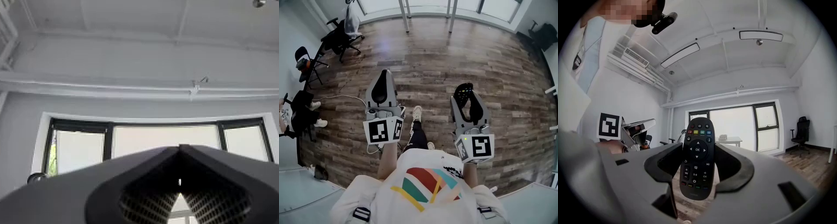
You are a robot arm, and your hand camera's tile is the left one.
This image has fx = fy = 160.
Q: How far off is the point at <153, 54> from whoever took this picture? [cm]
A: 246 cm.
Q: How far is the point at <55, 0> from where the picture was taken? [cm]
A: 212 cm.
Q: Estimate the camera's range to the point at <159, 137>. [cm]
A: 253 cm.
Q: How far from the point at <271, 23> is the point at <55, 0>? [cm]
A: 382 cm.
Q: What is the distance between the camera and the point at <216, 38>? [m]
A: 2.60 m.
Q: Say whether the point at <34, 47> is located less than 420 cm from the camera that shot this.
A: Yes.
